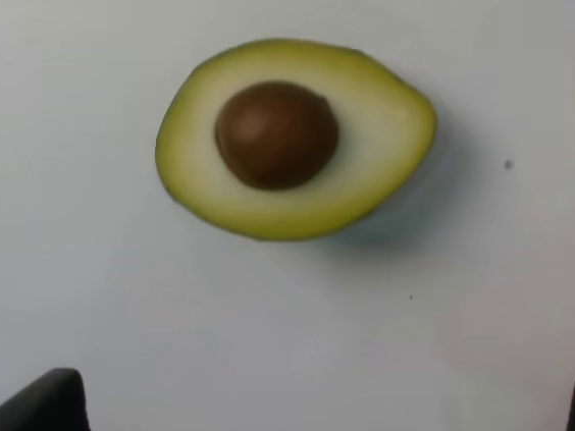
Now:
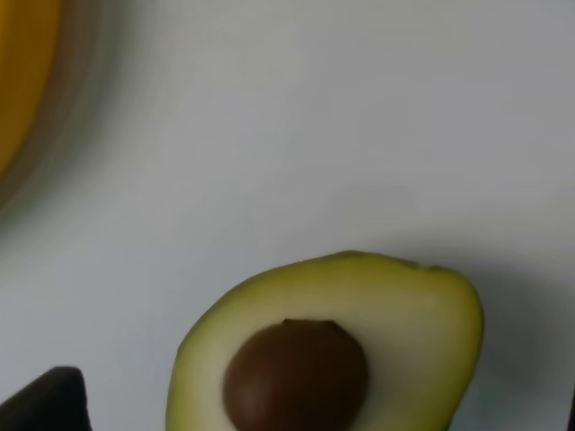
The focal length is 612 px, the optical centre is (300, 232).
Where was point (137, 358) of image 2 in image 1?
[124, 93]
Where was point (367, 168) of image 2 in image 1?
[384, 6]
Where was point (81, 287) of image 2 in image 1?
[97, 10]
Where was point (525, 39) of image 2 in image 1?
out of view
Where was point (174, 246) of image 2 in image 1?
[197, 6]
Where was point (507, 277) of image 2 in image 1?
[451, 137]
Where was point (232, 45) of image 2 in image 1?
out of view
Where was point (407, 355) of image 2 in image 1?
[369, 145]
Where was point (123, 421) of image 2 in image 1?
[89, 144]
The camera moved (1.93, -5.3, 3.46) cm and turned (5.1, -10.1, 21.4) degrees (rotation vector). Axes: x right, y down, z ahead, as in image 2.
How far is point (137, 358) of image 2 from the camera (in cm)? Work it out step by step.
Same point in image 1: (124, 93)
Lens distortion: small
Corrected for the turn = (124, 93) rotated by (-5.1, 10.1, -21.4) degrees = (209, 203)
Shift in y = 203 - 358 = -155 px
Pixels from centre = 203 - 232 = -29 px
Depth = (focal length · move down - pixels from centre · move ahead) / shift = (612 · (-5.3) - (-29) · 3.46) / (-155) = (-3243.6 - (-100.34)) / (-155) = -3143.26 / (-155) = 20.3 cm
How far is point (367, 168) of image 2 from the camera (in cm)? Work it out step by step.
Same point in image 1: (384, 6)
Lens distortion: small
Corrected for the turn = (384, 6) rotated by (-5.1, 10.1, -21.4) degrees = (411, 25)
Shift in y = 25 - 168 = -143 px
Pixels from centre = 25 - 232 = -207 px
Depth = (focal length · move down - pixels from centre · move ahead) / shift = (612 · (-5.3) - (-207) · 3.46) / (-143) = (-3243.6 - (-716.22)) / (-143) = -2527.38 / (-143) = 17.7 cm
